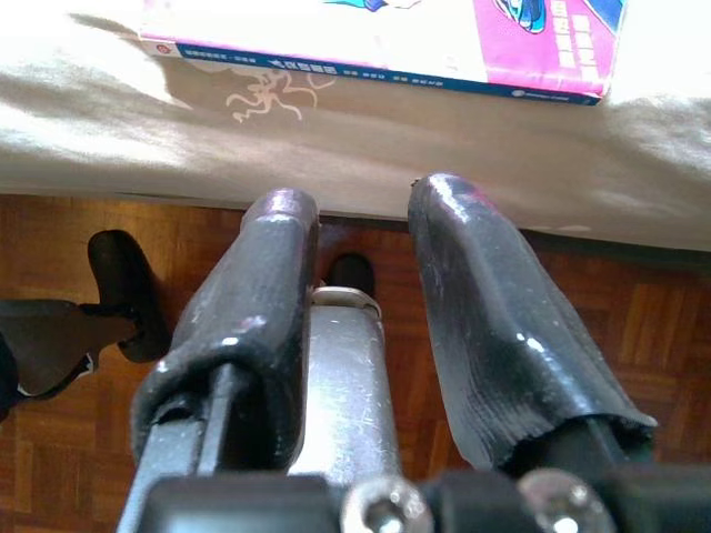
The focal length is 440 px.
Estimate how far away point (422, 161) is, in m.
0.253
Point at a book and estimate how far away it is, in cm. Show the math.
Position in the image: (378, 38)
Endpoints: (157, 52), (617, 52)
Span in the image = 617 - 157 = 460 px
Actual span ~ 22.7 cm
Distance from the camera = focal length * actual span / span in the image = 440 * 22.7 / 460 = 21.7 cm
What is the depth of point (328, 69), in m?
0.219
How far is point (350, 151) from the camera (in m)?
0.250
